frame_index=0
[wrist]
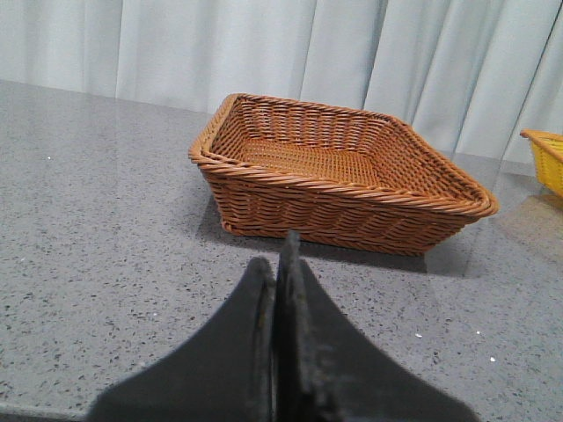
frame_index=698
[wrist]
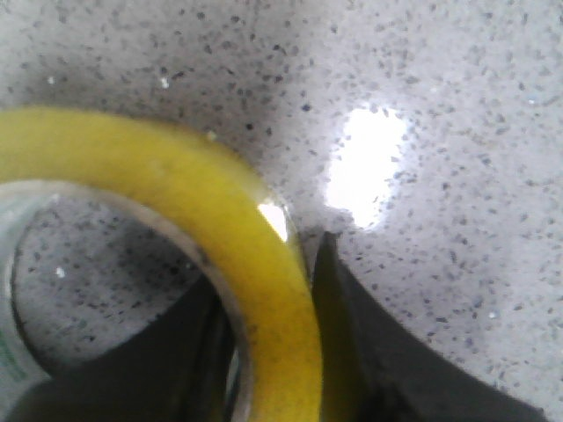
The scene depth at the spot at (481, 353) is 13.8 cm.
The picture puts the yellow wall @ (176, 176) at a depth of 8.4 cm.
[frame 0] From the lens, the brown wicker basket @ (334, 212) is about 32.6 cm away.
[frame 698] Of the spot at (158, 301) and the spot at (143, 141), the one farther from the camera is the spot at (158, 301).
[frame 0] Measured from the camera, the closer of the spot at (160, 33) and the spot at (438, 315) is the spot at (438, 315).
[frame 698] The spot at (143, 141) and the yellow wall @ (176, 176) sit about 0.9 cm from each other.
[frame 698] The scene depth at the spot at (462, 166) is 13.2 cm.
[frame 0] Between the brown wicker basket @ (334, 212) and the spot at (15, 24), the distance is 67.5 cm.
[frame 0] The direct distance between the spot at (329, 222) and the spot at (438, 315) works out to 10.0 cm.
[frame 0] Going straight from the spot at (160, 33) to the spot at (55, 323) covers 59.7 cm.
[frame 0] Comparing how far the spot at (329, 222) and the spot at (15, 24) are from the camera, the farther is the spot at (15, 24).
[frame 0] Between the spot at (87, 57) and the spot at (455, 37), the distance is 62.1 cm.
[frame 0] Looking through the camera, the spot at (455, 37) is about 73.7 cm away.
